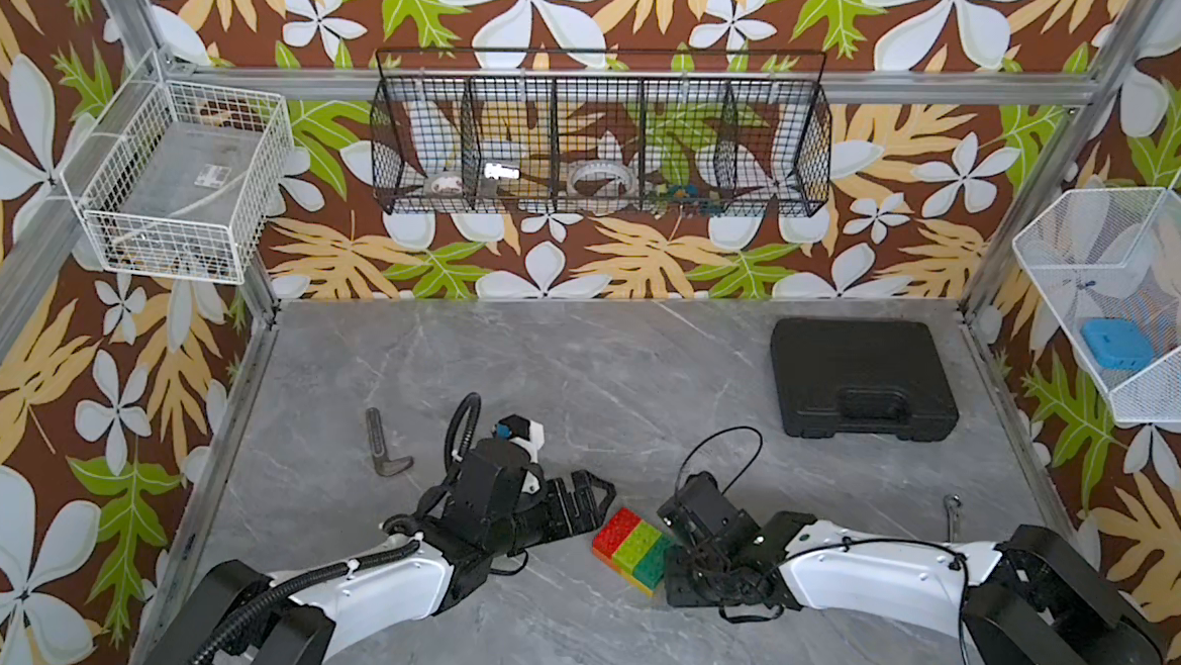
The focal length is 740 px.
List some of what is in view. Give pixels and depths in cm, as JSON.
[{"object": "black plastic tool case", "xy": [899, 384], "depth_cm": 104.8}, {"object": "blue object in basket", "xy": [1118, 344], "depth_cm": 81.8}, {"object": "grey metal tool", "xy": [385, 466], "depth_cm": 102.6}]
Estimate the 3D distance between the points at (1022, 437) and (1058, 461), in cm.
7.2
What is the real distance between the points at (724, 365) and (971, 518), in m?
0.399
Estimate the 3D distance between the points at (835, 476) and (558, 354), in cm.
45.2
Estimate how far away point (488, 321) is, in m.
1.212
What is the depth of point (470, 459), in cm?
70.1
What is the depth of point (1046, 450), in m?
1.090
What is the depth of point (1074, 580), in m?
0.488
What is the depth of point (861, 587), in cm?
57.8
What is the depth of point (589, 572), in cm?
93.8
